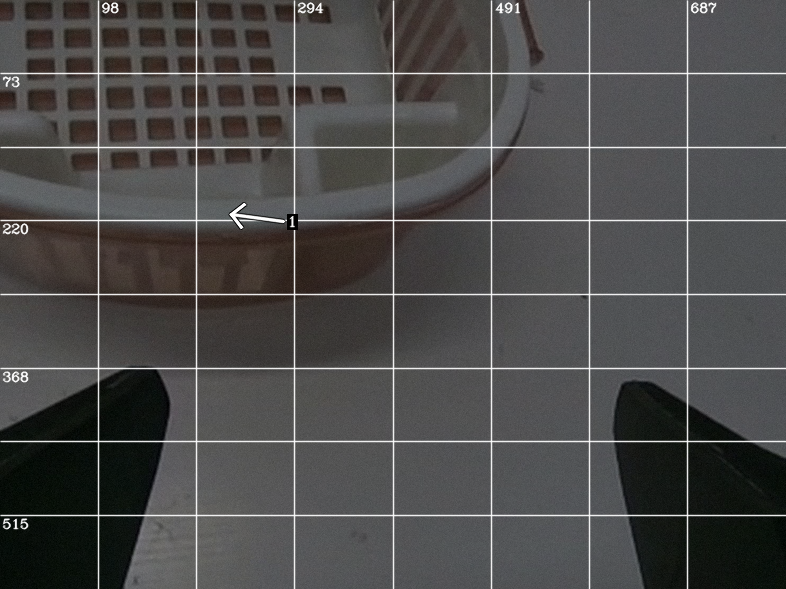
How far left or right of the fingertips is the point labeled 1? 6.8 cm left
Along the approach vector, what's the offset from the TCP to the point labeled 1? About 14.7 cm
